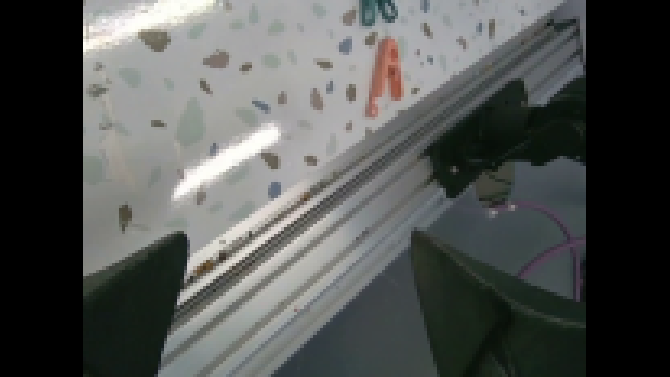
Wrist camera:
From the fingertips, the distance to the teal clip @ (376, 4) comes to 26.6 centimetres.
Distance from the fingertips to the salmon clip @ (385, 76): 24.8 centimetres.
